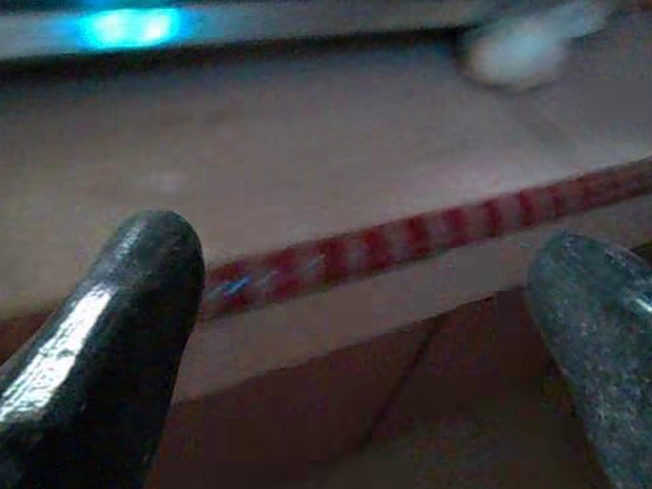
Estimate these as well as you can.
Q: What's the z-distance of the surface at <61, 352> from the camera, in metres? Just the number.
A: 0.062
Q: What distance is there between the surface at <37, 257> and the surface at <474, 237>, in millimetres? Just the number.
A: 165
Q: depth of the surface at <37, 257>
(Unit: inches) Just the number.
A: 6.6
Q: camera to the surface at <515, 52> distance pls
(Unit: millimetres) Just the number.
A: 276
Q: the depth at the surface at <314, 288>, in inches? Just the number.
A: 8.5
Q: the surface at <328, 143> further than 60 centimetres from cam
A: No
